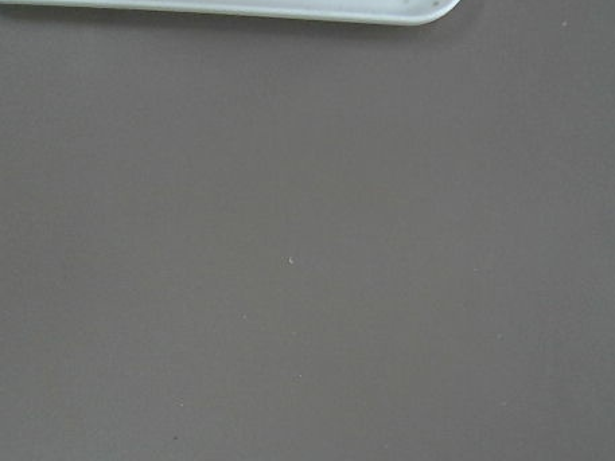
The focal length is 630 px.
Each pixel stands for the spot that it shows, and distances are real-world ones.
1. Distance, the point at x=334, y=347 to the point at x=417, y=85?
15.8 cm
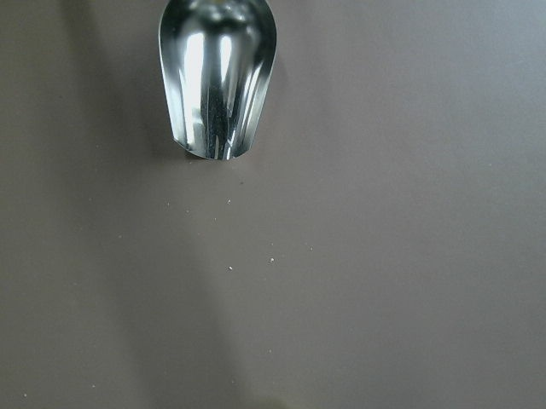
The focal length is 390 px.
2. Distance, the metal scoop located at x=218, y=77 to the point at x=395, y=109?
16.2 cm
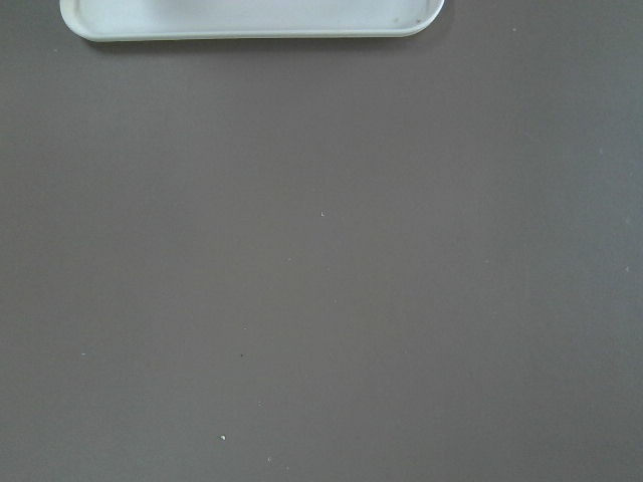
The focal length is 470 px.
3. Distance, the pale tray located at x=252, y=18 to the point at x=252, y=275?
20.3 cm
